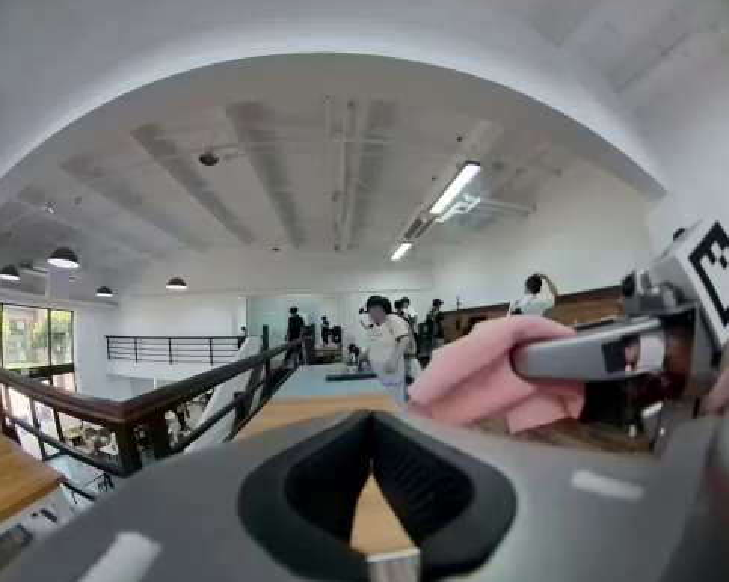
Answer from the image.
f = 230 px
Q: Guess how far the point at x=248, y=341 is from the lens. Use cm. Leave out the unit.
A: 511.4
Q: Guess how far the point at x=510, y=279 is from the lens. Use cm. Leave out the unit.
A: 376.4
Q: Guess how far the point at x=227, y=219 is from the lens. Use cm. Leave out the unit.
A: 481.7
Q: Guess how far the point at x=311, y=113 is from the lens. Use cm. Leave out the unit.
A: 233.4
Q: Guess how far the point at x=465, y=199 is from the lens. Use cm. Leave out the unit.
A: 302.9
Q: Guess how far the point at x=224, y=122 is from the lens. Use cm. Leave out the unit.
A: 227.2
